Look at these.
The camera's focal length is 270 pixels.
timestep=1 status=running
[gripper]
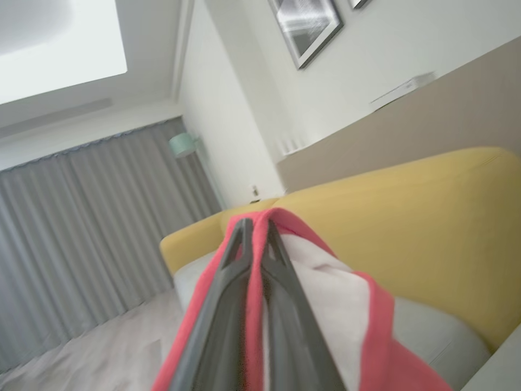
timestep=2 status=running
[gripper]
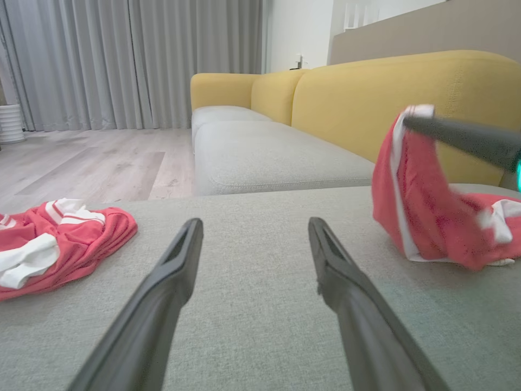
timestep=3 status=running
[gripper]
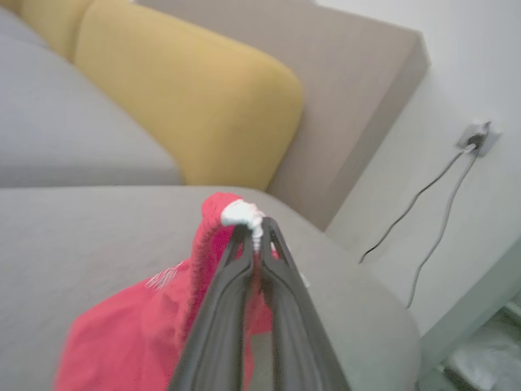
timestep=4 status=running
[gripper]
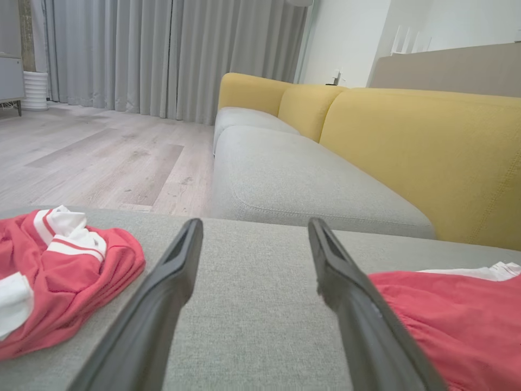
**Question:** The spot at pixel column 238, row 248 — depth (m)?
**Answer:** approximately 0.33 m

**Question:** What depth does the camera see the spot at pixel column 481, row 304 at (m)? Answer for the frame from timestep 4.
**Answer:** approximately 0.27 m

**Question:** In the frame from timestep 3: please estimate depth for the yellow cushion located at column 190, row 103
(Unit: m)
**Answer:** approximately 0.75 m

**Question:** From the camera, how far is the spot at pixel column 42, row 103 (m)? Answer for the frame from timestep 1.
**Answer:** approximately 2.64 m

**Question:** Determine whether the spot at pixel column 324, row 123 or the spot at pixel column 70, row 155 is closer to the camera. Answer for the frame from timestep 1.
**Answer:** the spot at pixel column 324, row 123

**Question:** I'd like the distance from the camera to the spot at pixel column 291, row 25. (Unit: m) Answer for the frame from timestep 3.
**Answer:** approximately 0.93 m

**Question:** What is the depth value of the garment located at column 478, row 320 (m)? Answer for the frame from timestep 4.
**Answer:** approximately 0.24 m

